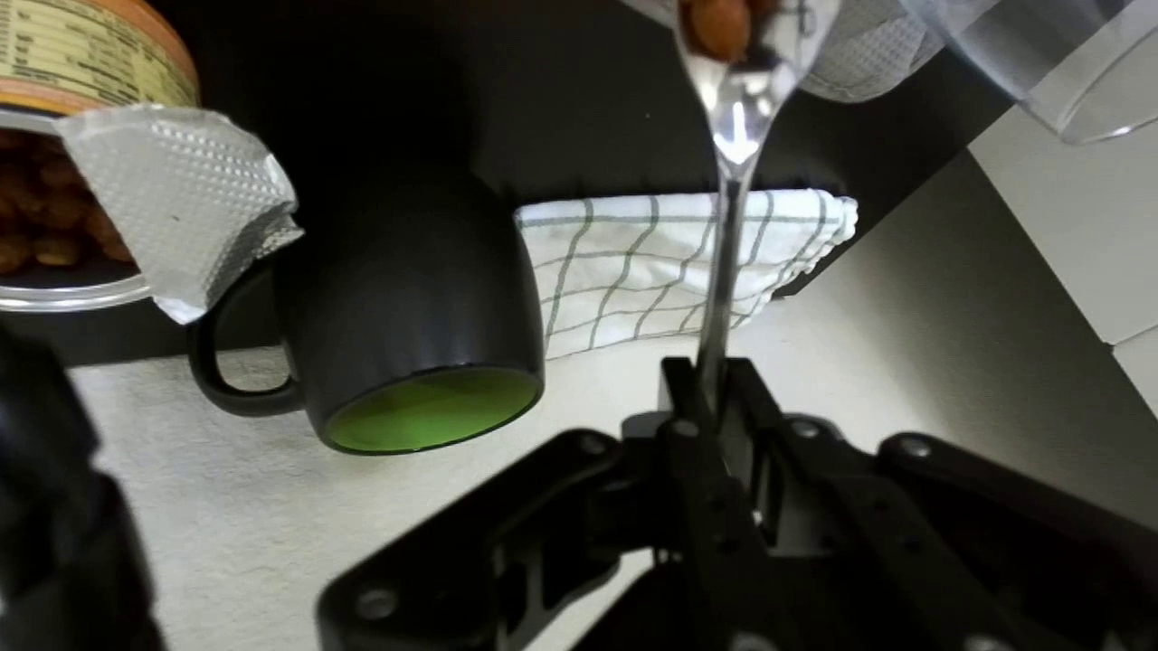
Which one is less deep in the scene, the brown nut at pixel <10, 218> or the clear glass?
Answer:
the clear glass
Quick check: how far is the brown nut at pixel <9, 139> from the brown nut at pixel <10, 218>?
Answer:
about 3 cm
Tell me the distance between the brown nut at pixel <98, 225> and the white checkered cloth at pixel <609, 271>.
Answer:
about 25 cm
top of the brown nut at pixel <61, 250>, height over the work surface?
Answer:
about 5 cm
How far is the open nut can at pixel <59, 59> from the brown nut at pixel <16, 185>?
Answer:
about 5 cm
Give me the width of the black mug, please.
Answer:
about 13 cm
